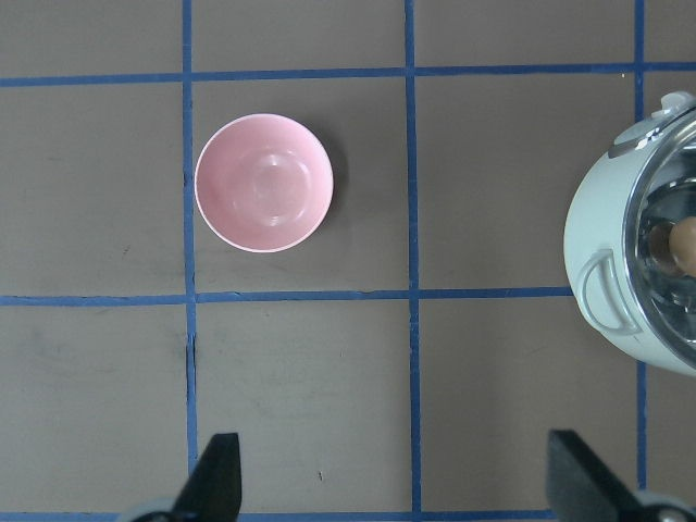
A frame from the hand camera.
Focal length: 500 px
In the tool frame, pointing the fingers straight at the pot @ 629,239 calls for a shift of 21.0 cm right and 5.0 cm up.
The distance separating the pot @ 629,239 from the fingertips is 32.8 cm.
